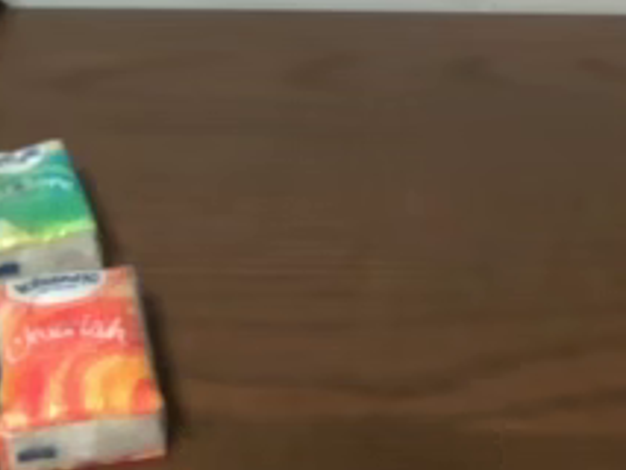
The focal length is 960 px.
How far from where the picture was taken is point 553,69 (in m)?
0.545

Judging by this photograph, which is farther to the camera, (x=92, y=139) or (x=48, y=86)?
(x=48, y=86)

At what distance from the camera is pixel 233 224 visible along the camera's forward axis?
41.5cm

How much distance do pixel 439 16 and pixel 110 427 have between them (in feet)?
1.282

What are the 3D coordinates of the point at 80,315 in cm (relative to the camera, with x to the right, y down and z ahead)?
(-7.7, 2.6, 31.3)

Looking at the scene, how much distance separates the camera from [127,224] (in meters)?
0.412

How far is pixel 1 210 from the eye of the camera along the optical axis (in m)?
0.365

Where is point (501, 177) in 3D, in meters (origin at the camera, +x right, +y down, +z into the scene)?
(0.086, -0.028, 0.452)

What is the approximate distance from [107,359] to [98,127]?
0.206 metres

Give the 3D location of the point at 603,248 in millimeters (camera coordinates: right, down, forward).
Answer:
(120, 4, 410)

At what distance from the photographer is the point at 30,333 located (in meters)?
0.307

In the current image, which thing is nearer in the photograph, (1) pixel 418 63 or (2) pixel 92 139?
(2) pixel 92 139

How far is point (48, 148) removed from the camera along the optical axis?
0.406 m

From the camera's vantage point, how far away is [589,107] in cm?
50.7

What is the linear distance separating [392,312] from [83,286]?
0.118 meters

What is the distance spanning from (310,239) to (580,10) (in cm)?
29.7

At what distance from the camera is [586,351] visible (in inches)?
14.16

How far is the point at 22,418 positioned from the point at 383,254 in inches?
6.71

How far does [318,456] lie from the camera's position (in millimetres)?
315

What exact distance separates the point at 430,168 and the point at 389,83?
8.7 cm
